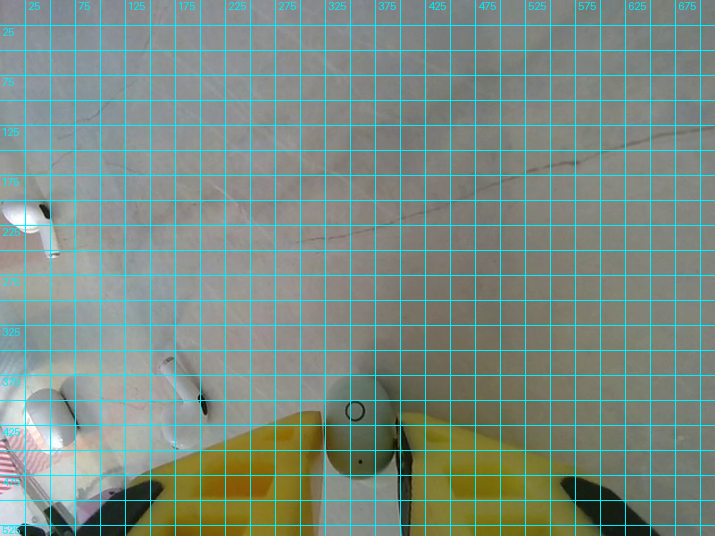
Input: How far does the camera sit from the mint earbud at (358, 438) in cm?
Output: 8.4cm
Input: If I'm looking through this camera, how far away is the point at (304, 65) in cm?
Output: 8.6cm
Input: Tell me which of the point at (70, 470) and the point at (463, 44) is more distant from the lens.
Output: the point at (70, 470)
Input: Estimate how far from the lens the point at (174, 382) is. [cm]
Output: 16.0cm
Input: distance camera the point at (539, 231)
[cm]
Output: 6.8cm
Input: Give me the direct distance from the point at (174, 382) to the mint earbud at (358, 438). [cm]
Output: 10.1cm
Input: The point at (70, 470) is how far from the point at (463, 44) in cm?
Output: 47.9cm
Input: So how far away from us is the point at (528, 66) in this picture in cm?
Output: 6.2cm
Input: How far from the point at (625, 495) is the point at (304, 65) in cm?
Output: 9.6cm
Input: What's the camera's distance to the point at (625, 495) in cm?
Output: 7.2cm
